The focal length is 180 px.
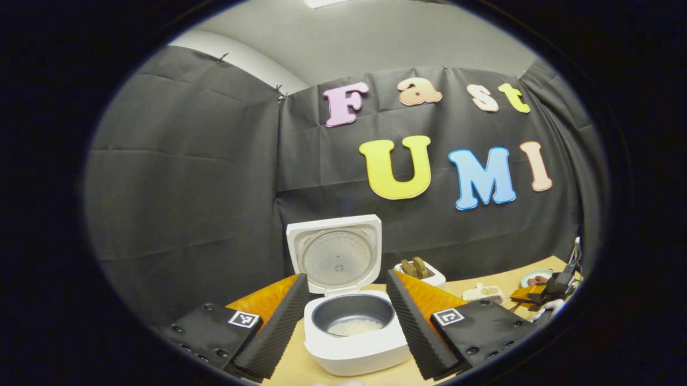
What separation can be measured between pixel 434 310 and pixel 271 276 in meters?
1.055

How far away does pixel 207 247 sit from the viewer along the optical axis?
587 millimetres

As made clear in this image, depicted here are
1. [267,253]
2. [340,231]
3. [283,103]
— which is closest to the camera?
[340,231]

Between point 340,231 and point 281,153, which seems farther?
point 281,153

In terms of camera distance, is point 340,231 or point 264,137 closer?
point 340,231

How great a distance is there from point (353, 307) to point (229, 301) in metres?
0.650

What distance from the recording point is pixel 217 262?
23.87 inches

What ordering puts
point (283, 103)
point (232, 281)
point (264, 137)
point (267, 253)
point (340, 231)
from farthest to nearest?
point (283, 103) > point (264, 137) > point (267, 253) > point (232, 281) > point (340, 231)

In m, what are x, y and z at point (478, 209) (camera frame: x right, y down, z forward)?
(0.661, 0.091, 0.676)

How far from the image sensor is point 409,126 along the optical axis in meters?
0.830

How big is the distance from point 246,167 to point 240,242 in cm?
46.4

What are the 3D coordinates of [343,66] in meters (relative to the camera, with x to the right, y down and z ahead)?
(-0.002, -2.421, 2.220)

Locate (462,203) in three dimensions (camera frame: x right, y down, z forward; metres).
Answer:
(0.575, 0.054, 0.708)

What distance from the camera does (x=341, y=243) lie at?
1.535ft

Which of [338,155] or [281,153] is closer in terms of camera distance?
[338,155]

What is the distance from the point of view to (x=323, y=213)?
3.137 ft

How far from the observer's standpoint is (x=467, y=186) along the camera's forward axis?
0.703 m

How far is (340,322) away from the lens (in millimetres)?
404

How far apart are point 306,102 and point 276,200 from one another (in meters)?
0.812

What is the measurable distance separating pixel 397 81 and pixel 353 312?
4.476 ft

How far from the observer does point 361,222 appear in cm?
45.5

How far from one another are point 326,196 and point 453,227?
2.270 feet

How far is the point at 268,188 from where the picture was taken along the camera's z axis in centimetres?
101.3
